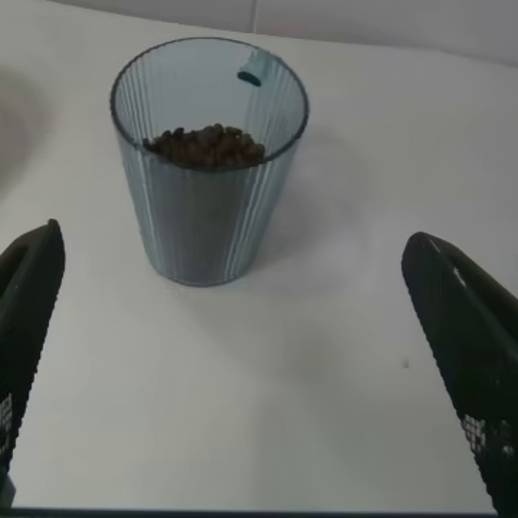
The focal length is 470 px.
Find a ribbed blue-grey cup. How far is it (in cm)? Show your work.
Position in the image: (203, 81)
Endpoints: (193, 39), (247, 269)
Span in the image = √((247 - 193)² + (269 - 39)²) = 236 px
Real span ≈ 12.2 cm
Distance from the camera = focal length · real span / span in the image = 470 · 12.2 / 236 = 24.3 cm
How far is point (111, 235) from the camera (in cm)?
28.9
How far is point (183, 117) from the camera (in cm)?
24.3
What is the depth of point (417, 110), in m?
0.362
